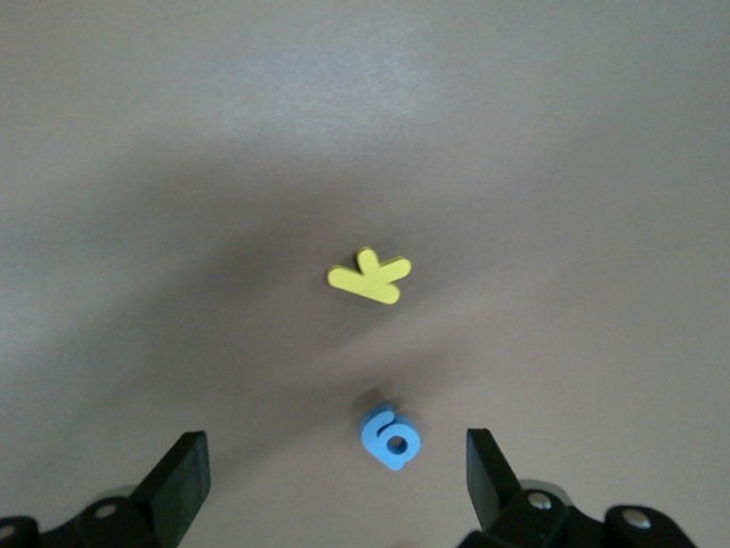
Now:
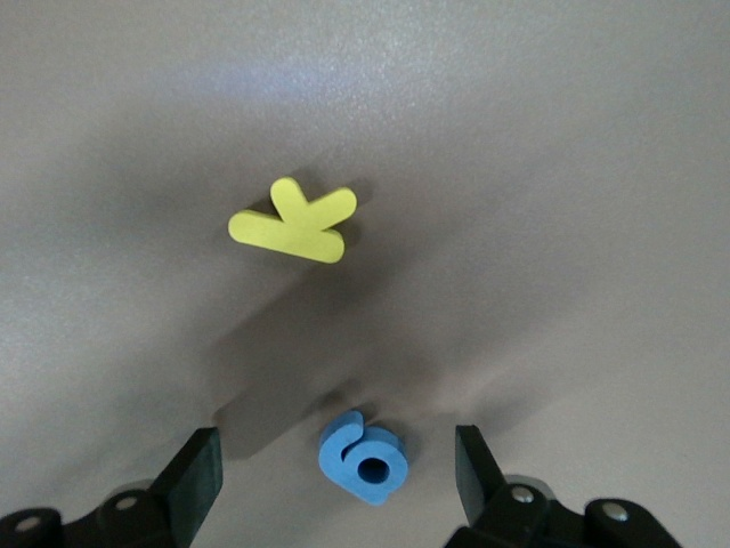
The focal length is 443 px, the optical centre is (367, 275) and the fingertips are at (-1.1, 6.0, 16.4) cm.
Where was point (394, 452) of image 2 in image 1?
[412, 433]
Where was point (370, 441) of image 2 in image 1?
[397, 424]
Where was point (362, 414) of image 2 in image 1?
[392, 406]
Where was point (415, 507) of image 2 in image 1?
[420, 474]
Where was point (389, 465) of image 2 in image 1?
[408, 441]
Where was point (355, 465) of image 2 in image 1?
[385, 440]
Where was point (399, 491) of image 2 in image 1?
[413, 461]
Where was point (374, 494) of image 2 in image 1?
[395, 462]
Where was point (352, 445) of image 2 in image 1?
[385, 426]
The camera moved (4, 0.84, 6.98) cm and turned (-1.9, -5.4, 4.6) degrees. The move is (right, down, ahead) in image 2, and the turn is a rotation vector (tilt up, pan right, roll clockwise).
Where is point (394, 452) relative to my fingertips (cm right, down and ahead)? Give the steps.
Same point in image 1: (412, 433)
Lens distortion: small
With the camera's turn undone = (412, 433) rotated by (1.9, 5.4, -4.6) degrees = (466, 413)
Disparity in x = 466 − 394 = 72 px
Pixels from centre = 466 − 367 = 99 px
Depth = (focal length × move right − pixels from centre × move ahead) / disparity = (443 × 4 − 99 × 6.98) / 72 = (1772 − 691.02) / 72 = 1080.98 / 72 = 15.0 cm
Right of the camera = (x − centre x) × depth / focal length = (394 − 367) × 15.0 / 443 = 0.9 cm
Down from the camera = (y − centre y) × depth / focal length = (452 − 275) × 15.0 / 443 = 6.0 cm
From the fingertips = (right, down, depth) − fingertips = (0.9, 6.0, 15.0) − (-1.1, 6.0, 16.4) = (2.0, 0.0, -1.4) cm
Would the fingertips close on that exact spot? yes
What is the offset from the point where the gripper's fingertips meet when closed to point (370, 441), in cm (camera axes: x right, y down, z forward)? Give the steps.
Same point in image 1: (397, 424)
Lens distortion: small
With the camera's turn undone = (397, 424) rotated by (1.9, 5.4, -4.6) degrees = (450, 405)
Disparity in x = 450 − 370 = 80 px
Pixels from centre = 450 − 367 = 83 px
Depth = (focal length × move right − pixels from centre × move ahead) / disparity = (443 × 4 − 83 × 6.98) / 80 = (1772 − 579.34) / 80 = 1192.66 / 80 = 14.9 cm
Right of the camera = (x − centre x) × depth / focal length = (370 − 367) × 14.9 / 443 = 0.1 cm
Down from the camera = (y − centre y) × depth / focal length = (441 − 275) × 14.9 / 443 = 5.6 cm
From the fingertips = (right, down, depth) − fingertips = (0.1, 5.6, 14.9) − (-1.1, 6.0, 16.4) = (1.2, -0.4, -1.5) cm
Would the fingertips close on that exact spot? yes
